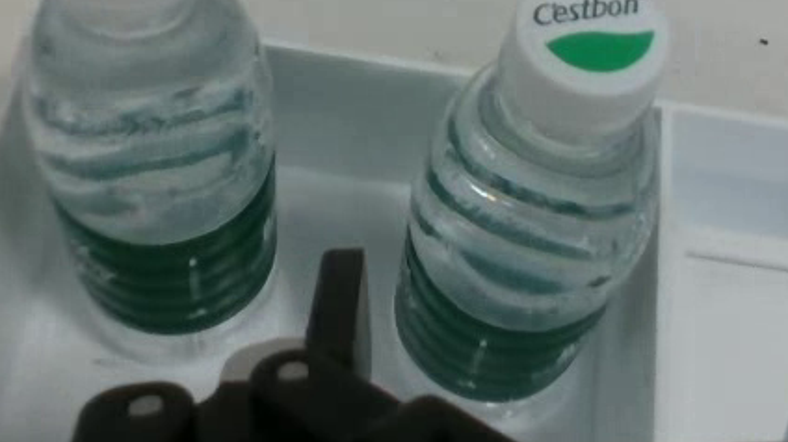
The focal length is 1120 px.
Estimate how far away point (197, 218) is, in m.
0.276
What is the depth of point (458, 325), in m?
0.286
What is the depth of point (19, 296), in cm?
34.7
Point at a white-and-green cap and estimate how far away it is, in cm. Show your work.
Location: (582, 60)
Edge pixels: (512, 30), (658, 79)
Apparent span = √((658 - 512)² + (79 - 30)²) = 154 px
Real span ≈ 2.8 cm
Depth = focal length · real span / apparent span = 1120 · 2.8 / 154 = 20.4 cm
